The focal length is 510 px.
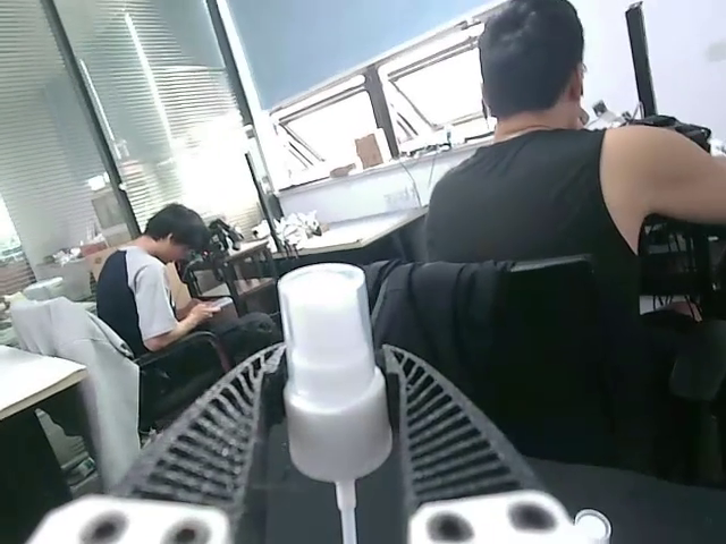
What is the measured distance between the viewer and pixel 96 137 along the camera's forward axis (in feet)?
9.495

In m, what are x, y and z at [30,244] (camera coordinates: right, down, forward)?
(-1.700, -0.120, 2.696)

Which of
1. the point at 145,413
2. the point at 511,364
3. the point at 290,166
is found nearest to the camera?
the point at 511,364

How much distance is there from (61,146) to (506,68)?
269.8 cm

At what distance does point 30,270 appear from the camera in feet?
8.815

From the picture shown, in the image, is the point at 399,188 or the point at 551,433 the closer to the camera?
the point at 551,433

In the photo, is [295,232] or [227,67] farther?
[227,67]

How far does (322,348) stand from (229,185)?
341.9cm

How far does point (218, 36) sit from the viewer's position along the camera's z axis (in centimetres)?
335.7

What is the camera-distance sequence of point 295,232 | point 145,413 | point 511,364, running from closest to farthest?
point 511,364
point 145,413
point 295,232

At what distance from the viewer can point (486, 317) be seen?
0.696m

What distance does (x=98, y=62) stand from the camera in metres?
2.937

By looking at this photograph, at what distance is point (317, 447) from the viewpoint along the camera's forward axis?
0.390ft

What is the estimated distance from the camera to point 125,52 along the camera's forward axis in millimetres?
3032

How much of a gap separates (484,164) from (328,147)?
2.364 metres

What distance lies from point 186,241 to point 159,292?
287 millimetres

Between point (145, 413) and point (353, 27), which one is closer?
point (145, 413)

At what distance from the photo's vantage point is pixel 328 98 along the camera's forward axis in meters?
2.983

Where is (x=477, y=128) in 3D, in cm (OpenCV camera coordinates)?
(58.2, -67.0, 249.4)

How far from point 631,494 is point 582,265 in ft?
0.999

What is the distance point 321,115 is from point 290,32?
49.0 cm

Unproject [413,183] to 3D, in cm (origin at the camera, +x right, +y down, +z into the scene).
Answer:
(30.2, -44.7, 272.9)

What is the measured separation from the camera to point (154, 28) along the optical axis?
3.136 m
